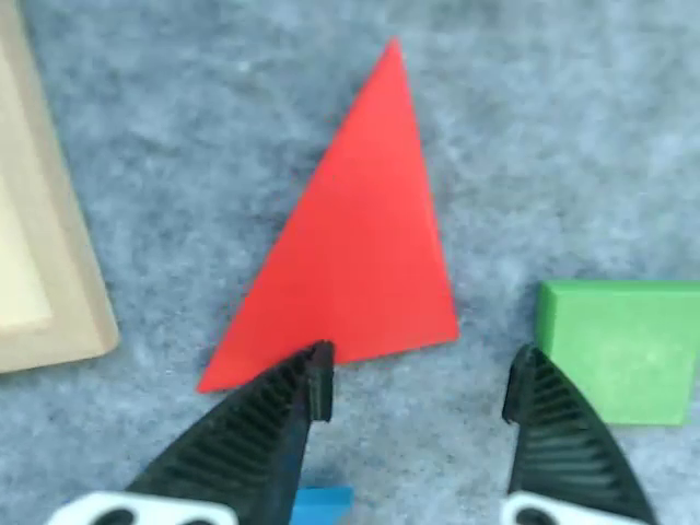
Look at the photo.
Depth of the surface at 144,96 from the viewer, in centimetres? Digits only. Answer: 10.8
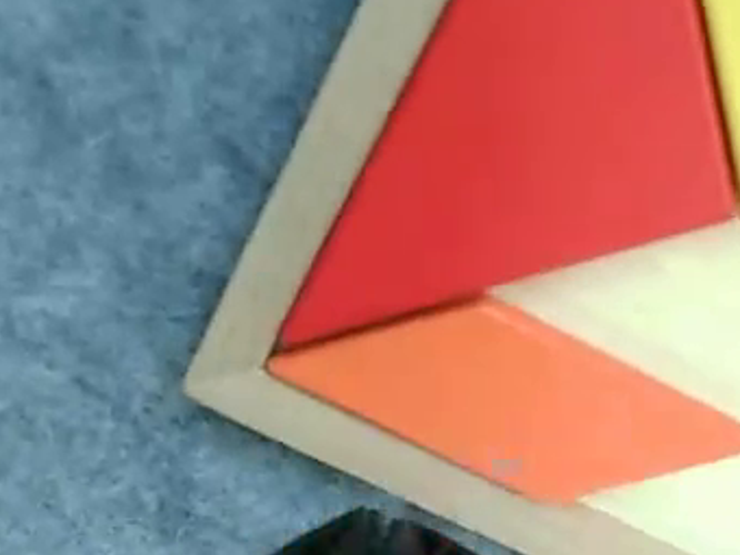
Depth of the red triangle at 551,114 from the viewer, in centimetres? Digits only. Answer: 13.1
